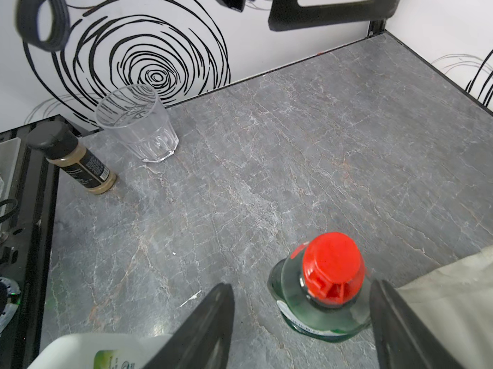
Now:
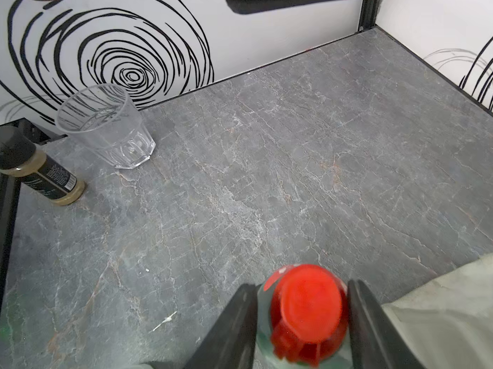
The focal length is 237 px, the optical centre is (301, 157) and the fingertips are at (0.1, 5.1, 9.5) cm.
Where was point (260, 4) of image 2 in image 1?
[293, 25]
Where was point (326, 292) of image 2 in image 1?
[348, 249]
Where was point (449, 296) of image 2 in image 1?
[450, 282]
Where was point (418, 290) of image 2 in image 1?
[421, 278]
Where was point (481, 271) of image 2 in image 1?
[481, 261]
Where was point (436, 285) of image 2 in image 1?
[439, 274]
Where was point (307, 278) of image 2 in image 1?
[334, 239]
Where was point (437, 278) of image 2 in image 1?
[440, 268]
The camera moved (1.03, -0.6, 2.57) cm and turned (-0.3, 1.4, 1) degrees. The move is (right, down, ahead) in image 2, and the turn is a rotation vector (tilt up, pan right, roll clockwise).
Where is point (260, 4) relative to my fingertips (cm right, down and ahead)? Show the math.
Same point in image 1: (293, 25)
Lens distortion: small
Corrected for the turn = (293, 25) rotated by (0.3, -1.4, -1) degrees = (285, 23)
Disparity in x = 285 − 260 = 25 px
Pixels from centre = 285 − 301 = -16 px
Depth = (focal length × move right − pixels from centre × move ahead) ÷ disparity = (237 × 1.03 − (-16) × 2.57) ÷ 25 = (244.11 − (-41.12)) ÷ 25 = 285.23 ÷ 25 = 11.4 cm
Right of the camera ≈ -2.0 cm
Down from the camera ≈ -6.9 cm
Offset = (right, down, depth) − fingertips = (-2.0, -6.9, 11.4) − (0.1, 5.1, 9.5) = (-2.1, -12.0, 1.9) cm
Would closing now pinch that exact spot? no
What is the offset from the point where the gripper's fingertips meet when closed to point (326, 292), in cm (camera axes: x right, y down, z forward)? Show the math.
Same point in image 1: (348, 249)
Lens distortion: small
Corrected for the turn = (348, 249) rotated by (0.3, -1.4, -1) degrees = (343, 246)
Disparity in y = 246 − 292 = -46 px
Pixels from centre = 246 − 157 = 89 px
Depth = (focal length × move down − pixels from centre × move ahead) ÷ disparity = (237 × (-0.6) − 89 × 2.57) ÷ (-46) = (-142.2 − 228.73) ÷ (-46) = -370.93 ÷ (-46) = 8.1 cm
Right of the camera ≈ 0.9 cm
Down from the camera ≈ 4.3 cm
Offset = (right, down, depth) − fingertips = (0.9, 4.3, 8.1) − (0.1, 5.1, 9.5) = (0.8, -0.8, -1.4) cm
Would closing now pinch that exact spot? maybe
